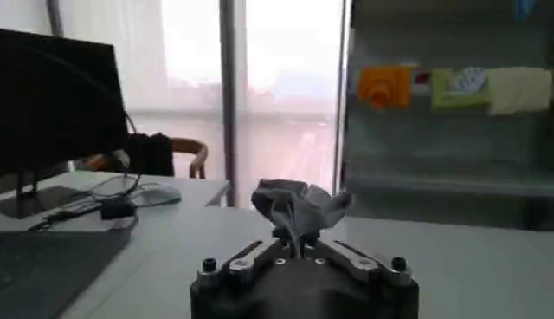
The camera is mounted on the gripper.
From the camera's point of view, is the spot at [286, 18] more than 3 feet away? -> Yes
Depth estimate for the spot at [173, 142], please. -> 5.9 feet
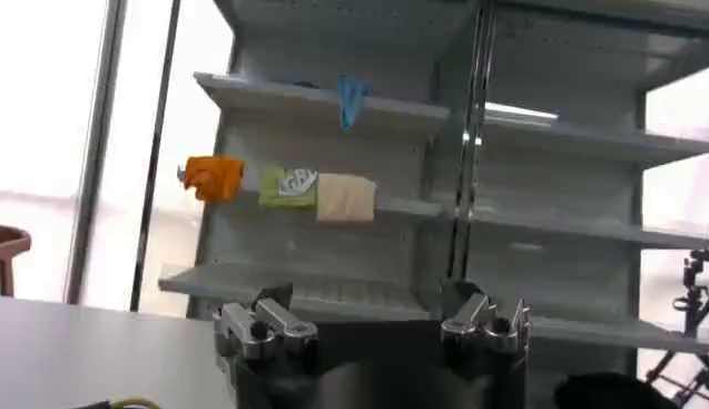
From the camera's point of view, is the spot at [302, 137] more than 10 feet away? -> No
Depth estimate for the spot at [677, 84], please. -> 4.1 feet
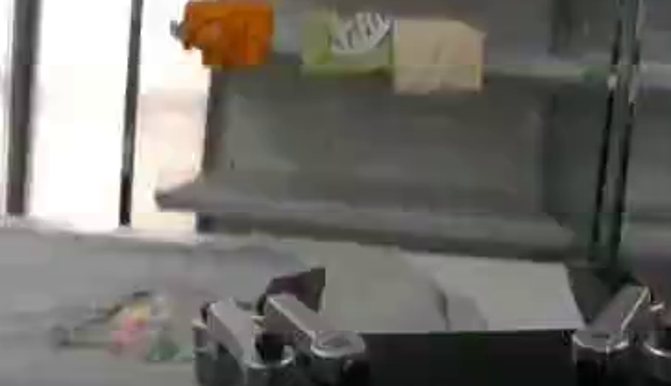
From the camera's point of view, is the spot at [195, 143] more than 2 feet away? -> Yes
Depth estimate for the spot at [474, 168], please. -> 3.7 feet
